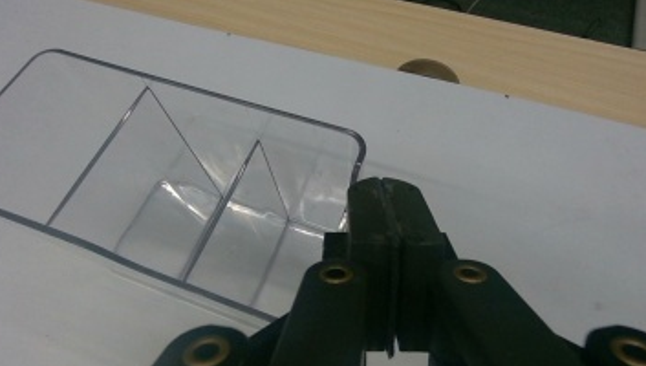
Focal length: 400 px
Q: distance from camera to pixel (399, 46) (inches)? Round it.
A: 12
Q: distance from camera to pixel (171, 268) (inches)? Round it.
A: 9
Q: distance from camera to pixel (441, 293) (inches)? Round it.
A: 3
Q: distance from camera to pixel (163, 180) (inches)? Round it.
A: 10
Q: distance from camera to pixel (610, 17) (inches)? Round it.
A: 44
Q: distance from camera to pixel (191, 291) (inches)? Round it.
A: 8
